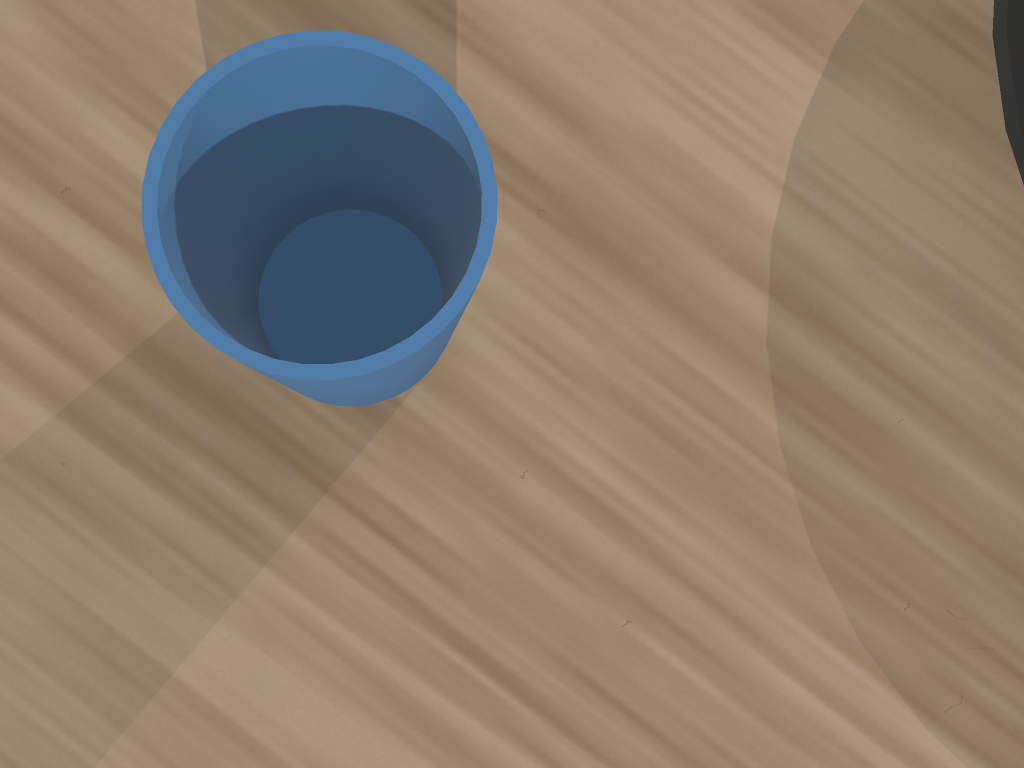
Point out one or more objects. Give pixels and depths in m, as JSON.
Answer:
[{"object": "cup", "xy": [322, 212], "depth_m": 0.702}]

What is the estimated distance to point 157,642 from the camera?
69.4cm

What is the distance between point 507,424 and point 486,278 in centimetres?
3.4

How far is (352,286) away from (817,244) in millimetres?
107

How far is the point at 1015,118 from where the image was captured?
2.179ft

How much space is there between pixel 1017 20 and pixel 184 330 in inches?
7.82

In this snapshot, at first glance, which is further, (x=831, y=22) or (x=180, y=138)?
(x=831, y=22)

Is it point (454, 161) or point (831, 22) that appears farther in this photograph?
point (831, 22)

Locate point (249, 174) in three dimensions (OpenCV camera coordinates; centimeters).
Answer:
(-5.5, -4.4, 65.0)

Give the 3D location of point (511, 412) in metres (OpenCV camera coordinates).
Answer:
(0.000, 0.006, 0.701)

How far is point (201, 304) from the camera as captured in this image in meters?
0.608

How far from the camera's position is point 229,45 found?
0.713 m

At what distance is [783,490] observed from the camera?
69.8cm

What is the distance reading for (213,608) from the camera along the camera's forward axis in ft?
2.280

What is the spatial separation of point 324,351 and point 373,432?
0.021 meters

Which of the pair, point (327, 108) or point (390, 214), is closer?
point (327, 108)

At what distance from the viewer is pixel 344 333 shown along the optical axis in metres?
0.699

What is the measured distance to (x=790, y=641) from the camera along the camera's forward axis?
69.4 cm
